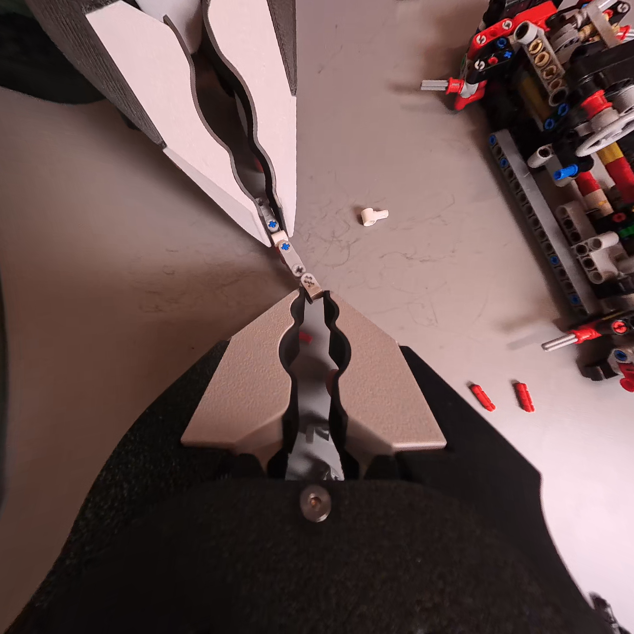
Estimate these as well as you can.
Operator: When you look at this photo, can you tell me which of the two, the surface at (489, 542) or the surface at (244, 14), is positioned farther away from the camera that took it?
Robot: The more distant is the surface at (244, 14).
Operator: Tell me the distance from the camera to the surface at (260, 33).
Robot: Roughly 4.2 inches.
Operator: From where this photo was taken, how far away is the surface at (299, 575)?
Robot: About 1.6 inches from the camera.
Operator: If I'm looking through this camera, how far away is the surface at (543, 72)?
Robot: Somewhere near 5.4 inches.
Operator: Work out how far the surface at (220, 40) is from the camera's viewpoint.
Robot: Depth: 4.1 inches.
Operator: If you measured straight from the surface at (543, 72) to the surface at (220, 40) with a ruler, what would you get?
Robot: Close to 6.2 inches.
